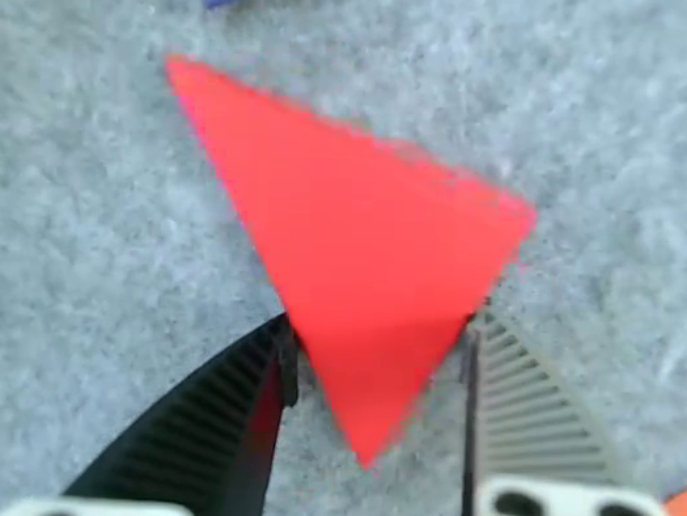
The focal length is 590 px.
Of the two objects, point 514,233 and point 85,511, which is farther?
point 514,233

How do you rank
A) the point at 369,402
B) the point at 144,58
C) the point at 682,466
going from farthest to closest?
1. the point at 682,466
2. the point at 369,402
3. the point at 144,58

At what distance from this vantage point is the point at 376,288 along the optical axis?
0.111 m

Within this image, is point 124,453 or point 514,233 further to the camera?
point 514,233

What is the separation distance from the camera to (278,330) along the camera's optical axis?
11.7cm

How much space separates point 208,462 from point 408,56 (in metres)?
0.071

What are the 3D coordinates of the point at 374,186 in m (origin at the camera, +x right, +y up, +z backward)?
(0.005, 0.012, -0.103)

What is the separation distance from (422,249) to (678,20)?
56 millimetres

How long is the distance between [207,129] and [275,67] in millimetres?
15

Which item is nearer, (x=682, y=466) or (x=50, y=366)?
(x=50, y=366)

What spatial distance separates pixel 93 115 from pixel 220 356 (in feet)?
0.156

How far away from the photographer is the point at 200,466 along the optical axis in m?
0.087

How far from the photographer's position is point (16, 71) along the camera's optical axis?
0.315 feet

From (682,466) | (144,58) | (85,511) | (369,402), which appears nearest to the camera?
(85,511)

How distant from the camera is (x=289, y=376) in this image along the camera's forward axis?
116 millimetres

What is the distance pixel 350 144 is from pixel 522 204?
1.40 inches

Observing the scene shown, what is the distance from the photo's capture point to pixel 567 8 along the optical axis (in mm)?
96

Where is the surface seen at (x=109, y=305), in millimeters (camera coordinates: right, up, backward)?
(-47, -10, -117)

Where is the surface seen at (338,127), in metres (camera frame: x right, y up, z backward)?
(-0.001, 0.022, -0.101)

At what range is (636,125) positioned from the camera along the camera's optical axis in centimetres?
10.5

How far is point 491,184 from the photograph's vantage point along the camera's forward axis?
4.29 inches

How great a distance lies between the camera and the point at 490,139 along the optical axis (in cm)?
10.5

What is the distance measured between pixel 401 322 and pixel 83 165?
65 mm
